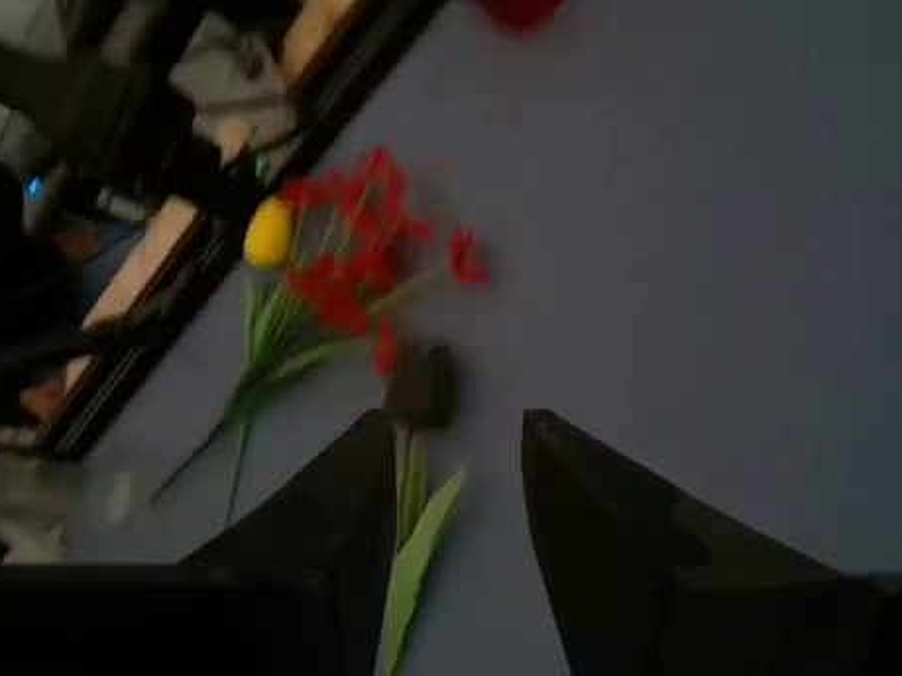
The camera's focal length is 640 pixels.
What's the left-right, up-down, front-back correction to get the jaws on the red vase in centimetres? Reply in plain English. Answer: Estimate: 6 cm right, 9 cm up and 30 cm forward.
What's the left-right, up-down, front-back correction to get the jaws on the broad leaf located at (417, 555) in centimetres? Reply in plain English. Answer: Estimate: 0 cm left, 15 cm down and 14 cm forward.
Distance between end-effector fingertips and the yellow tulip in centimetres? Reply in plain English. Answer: Around 37 cm to the yellow tulip.
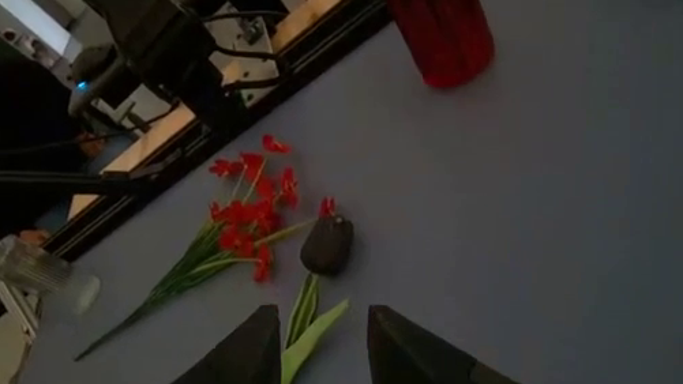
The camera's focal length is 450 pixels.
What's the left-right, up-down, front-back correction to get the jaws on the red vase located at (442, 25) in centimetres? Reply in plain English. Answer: Estimate: 10 cm right, 9 cm up and 25 cm forward.
